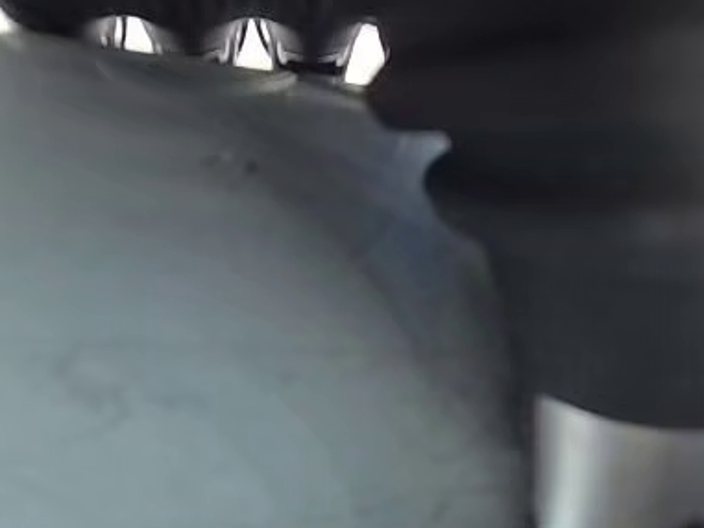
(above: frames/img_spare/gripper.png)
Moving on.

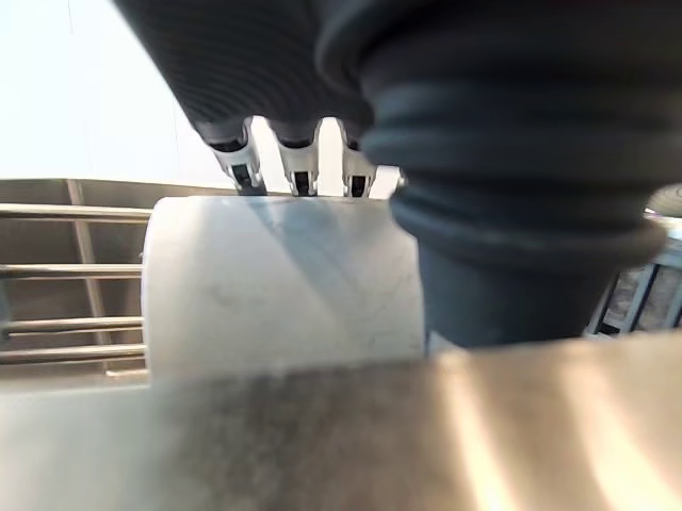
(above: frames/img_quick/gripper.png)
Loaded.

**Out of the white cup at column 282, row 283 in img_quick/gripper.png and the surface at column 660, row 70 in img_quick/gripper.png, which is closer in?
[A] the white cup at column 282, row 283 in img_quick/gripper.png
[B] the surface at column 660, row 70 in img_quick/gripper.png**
B

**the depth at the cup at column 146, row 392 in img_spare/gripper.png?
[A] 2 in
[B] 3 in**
B

